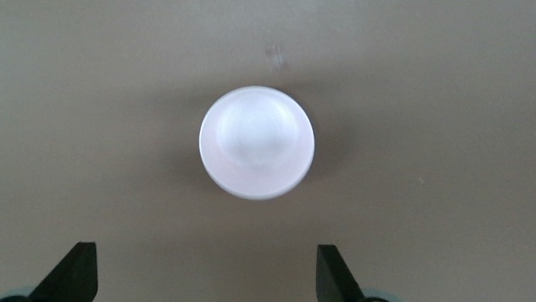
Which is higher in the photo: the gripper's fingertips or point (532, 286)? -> The gripper's fingertips are higher in the photo.
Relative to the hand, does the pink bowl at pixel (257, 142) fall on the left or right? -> I'd say right.
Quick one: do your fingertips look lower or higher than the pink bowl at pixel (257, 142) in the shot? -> In the shot, the fingertips appear lower than the pink bowl at pixel (257, 142).
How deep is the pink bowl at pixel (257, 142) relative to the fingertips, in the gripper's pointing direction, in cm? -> Roughly 26.5 centimetres ahead of the tips.
